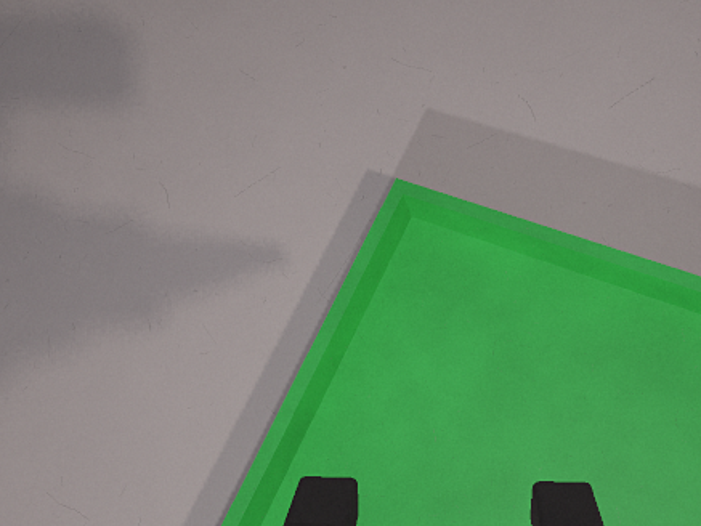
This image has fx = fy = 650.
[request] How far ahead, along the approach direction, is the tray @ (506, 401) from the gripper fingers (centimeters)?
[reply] 12.9cm.
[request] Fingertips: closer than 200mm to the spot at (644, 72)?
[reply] No
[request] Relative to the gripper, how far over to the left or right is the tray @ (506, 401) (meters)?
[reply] Just about 0.023m right.
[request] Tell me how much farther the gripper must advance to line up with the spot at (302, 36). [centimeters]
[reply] 26.4cm more.
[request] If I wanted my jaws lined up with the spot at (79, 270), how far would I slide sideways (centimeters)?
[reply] About 17.2cm left.
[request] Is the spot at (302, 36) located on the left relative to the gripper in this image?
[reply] Yes
